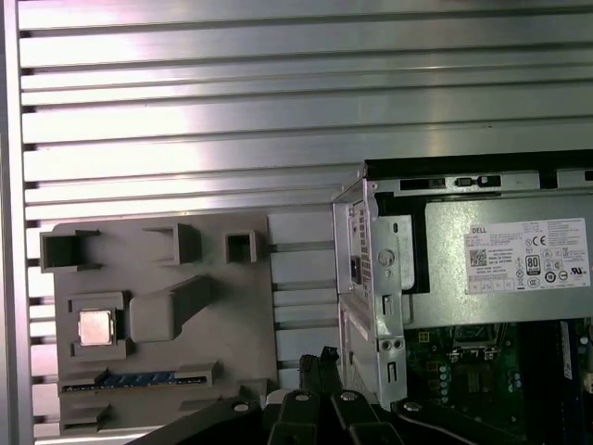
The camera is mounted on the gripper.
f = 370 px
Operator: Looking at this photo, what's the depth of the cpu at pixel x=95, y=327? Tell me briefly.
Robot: From the viewpoint of this photo, the cpu at pixel x=95, y=327 is 14.0 inches away.
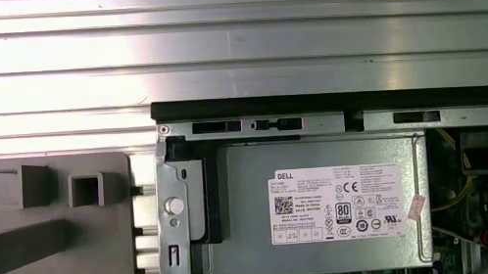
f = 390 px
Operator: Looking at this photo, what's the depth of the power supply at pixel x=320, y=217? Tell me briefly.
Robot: From the viewpoint of this photo, the power supply at pixel x=320, y=217 is 8.8 inches away.
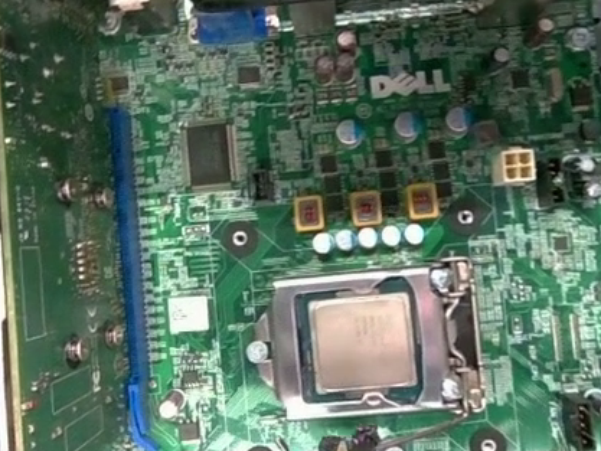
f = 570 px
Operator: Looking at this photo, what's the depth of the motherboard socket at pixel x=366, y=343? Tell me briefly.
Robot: From the viewpoint of this photo, the motherboard socket at pixel x=366, y=343 is 7.2 inches away.
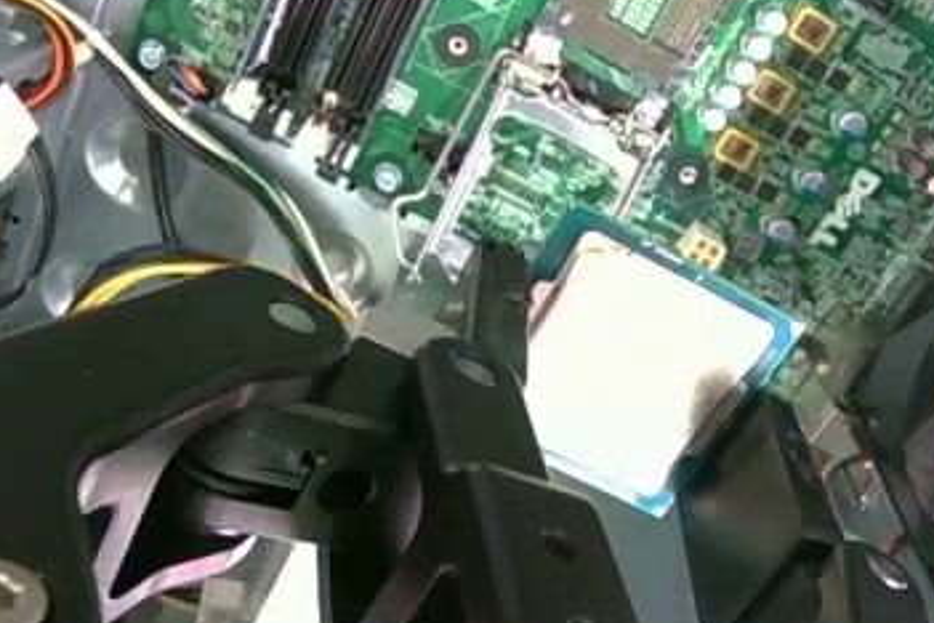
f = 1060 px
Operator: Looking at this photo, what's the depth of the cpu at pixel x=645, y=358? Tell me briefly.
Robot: From the viewpoint of this photo, the cpu at pixel x=645, y=358 is 5.9 inches away.
